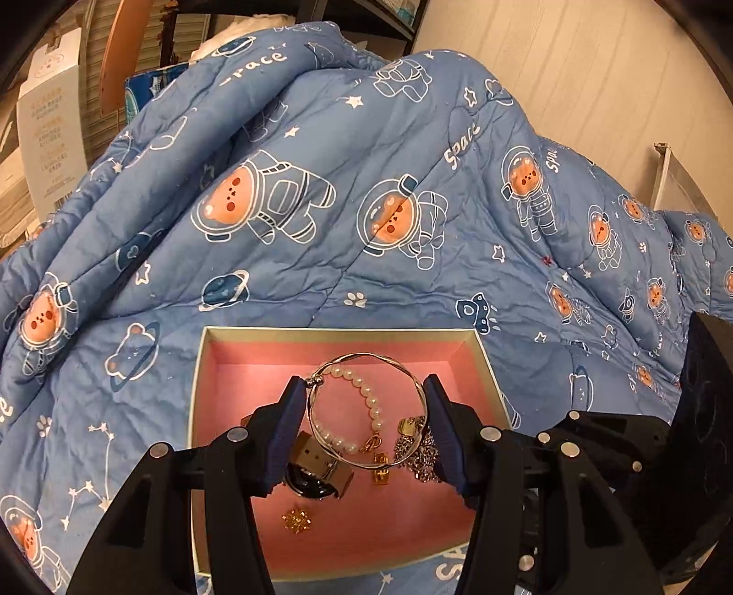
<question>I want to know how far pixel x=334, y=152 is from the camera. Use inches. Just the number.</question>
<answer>7.7</answer>
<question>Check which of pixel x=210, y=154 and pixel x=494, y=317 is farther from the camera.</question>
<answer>pixel x=494, y=317</answer>
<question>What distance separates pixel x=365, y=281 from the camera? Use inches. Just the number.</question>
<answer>10.6</answer>
